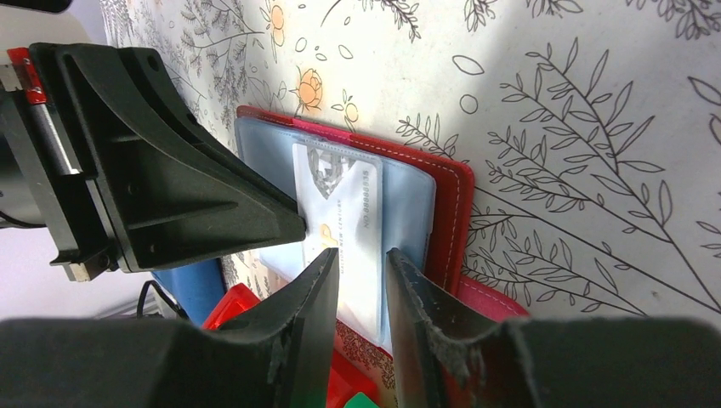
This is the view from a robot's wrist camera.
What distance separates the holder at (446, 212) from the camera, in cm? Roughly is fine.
13 cm
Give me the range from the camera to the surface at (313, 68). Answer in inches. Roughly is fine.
6 in
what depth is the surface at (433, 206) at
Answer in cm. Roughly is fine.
13 cm
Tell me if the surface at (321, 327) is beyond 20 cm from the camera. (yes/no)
no
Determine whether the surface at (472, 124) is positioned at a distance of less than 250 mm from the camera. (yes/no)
yes
